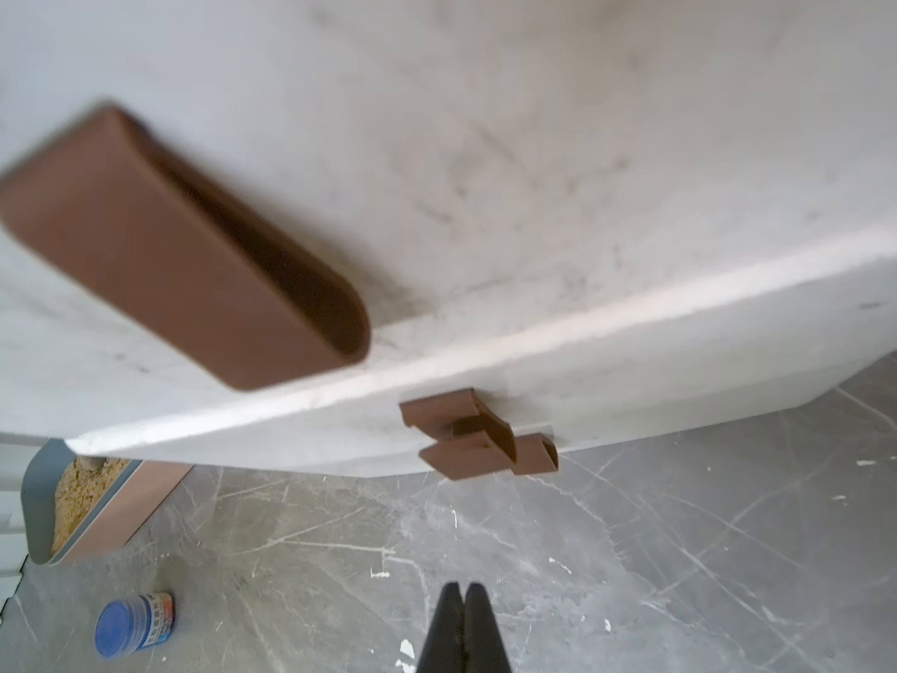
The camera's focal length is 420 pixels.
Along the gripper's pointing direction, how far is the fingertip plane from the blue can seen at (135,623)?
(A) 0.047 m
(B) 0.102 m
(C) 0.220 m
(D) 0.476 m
B
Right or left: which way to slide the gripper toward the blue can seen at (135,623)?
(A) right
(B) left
B
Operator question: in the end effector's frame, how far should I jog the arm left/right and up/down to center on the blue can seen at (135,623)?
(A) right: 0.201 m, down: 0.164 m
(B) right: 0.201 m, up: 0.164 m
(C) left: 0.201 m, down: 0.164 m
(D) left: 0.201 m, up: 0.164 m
C
